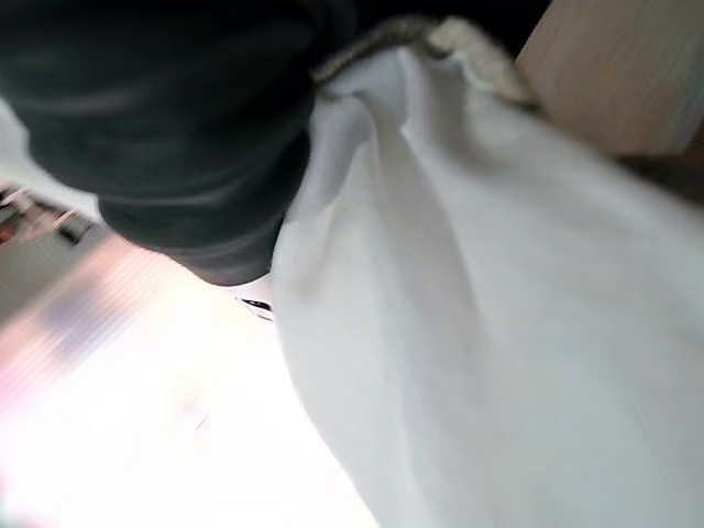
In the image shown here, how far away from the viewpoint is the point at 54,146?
0.370ft

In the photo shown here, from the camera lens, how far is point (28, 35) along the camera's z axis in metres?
0.085

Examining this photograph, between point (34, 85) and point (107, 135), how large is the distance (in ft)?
0.066

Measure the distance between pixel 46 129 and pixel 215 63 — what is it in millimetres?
57

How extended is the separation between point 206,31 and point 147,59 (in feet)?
0.058

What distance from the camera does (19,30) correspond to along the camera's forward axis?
0.084m

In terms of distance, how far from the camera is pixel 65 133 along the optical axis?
0.109 meters

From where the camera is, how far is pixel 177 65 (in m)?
0.097

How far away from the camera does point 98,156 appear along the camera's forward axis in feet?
0.373

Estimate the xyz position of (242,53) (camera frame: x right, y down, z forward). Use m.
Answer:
(-0.028, -0.068, 0.104)

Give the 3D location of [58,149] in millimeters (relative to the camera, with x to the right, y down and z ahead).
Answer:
(-90, -43, 113)

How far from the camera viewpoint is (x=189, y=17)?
0.092m

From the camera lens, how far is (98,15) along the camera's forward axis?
3.31 inches

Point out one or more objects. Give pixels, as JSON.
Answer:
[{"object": "white cloth", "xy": [506, 297]}]
